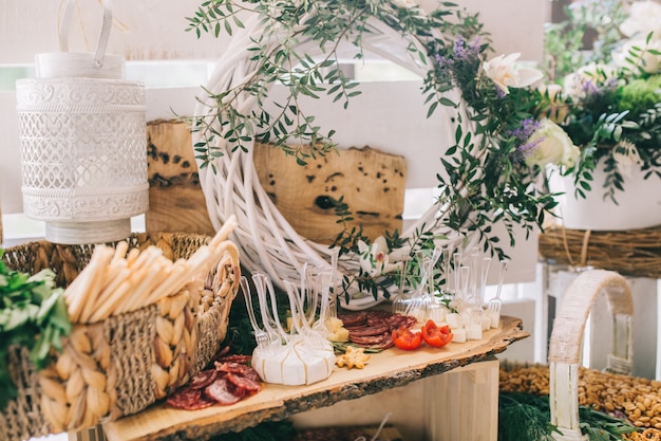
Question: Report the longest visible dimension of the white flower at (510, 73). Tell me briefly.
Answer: Somewhere around 0.08 meters.

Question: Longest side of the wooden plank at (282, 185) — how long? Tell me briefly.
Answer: Around 0.36 meters, longest side.

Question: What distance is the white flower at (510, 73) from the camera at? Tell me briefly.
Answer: Close to 1.37 meters.

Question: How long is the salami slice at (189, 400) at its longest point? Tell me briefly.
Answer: 0.05 meters, roughly.

